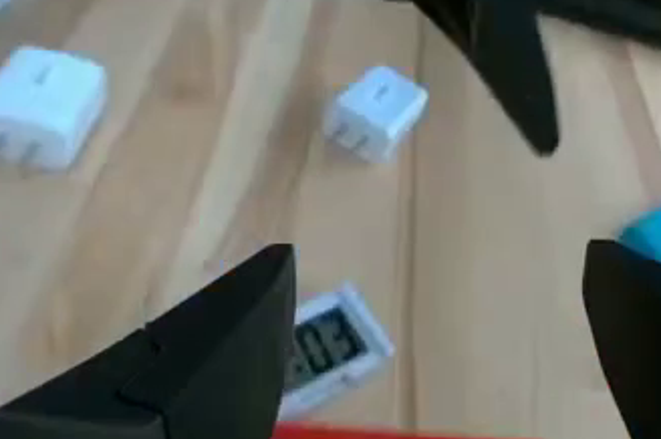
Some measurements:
L/R of the white charger at x=41, y=101 w.r.t. gripper = left
the white charger at x=41, y=101 ahead of fingertips along the gripper's axis = 0.165 meters
